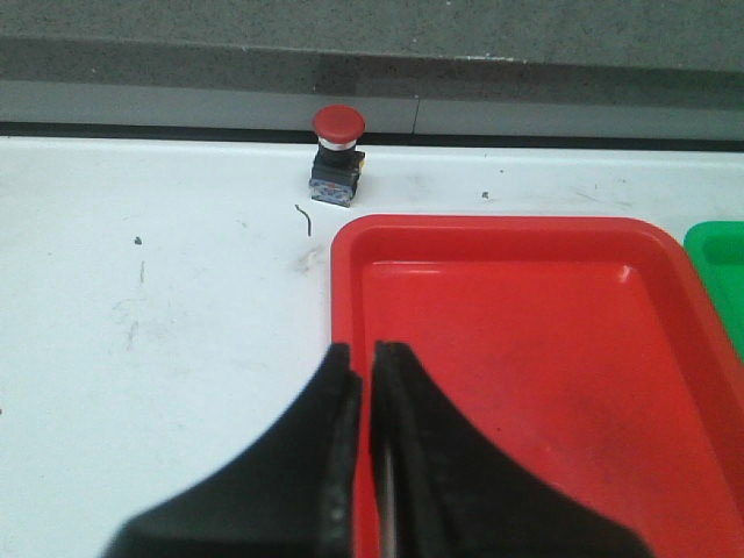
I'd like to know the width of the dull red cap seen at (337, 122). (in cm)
3.7 cm
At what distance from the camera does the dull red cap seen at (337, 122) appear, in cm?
41.6 cm
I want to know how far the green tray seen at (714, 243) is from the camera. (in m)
0.442 m
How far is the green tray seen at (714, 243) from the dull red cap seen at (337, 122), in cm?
30.2 cm
